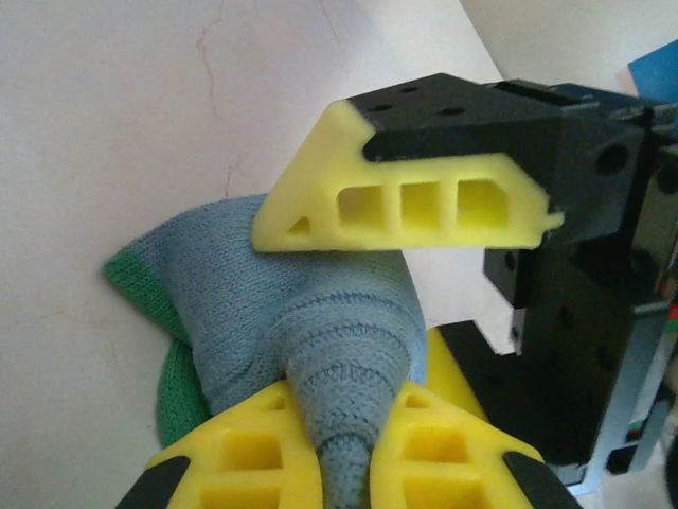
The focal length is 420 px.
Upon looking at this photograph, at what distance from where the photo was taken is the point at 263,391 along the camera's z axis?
81mm

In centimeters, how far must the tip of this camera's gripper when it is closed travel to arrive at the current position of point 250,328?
2.9

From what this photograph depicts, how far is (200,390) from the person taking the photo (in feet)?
0.367

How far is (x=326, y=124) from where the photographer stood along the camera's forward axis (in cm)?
9.6

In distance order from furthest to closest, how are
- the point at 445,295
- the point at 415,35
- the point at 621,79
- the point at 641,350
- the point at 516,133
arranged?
the point at 621,79, the point at 415,35, the point at 445,295, the point at 641,350, the point at 516,133

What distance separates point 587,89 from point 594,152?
0.159ft

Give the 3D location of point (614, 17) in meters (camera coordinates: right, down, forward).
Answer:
(0.344, -0.295, 0.515)

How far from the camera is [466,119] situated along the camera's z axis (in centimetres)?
7.8

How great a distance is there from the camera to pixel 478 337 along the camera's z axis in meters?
0.155

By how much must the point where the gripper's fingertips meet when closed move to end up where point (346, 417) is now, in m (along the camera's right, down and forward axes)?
(0.000, -0.009, -0.028)

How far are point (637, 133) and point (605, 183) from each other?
0.035 ft

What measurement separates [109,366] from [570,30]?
64.6 centimetres

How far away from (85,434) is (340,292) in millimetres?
66

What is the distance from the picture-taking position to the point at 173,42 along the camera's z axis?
144mm

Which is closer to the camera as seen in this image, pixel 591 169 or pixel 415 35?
pixel 591 169

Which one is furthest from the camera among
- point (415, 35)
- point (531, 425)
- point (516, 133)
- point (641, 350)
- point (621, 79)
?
point (621, 79)

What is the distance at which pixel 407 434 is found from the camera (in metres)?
0.070

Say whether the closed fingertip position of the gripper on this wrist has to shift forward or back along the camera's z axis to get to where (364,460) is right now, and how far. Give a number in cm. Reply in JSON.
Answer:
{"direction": "back", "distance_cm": 3.2}

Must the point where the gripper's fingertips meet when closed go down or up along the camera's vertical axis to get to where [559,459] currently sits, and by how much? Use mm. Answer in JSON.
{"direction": "down", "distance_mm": 22}

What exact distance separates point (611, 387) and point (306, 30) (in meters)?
0.202

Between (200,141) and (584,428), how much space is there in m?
0.145

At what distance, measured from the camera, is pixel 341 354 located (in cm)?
7.7

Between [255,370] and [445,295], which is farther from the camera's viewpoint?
[445,295]

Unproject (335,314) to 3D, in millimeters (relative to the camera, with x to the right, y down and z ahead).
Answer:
(-1, 12, 86)

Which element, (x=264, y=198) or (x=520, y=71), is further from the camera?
(x=520, y=71)

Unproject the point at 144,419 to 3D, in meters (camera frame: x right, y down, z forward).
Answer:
(-0.048, 0.041, 0.102)

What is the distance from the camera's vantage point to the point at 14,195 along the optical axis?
9.6 cm
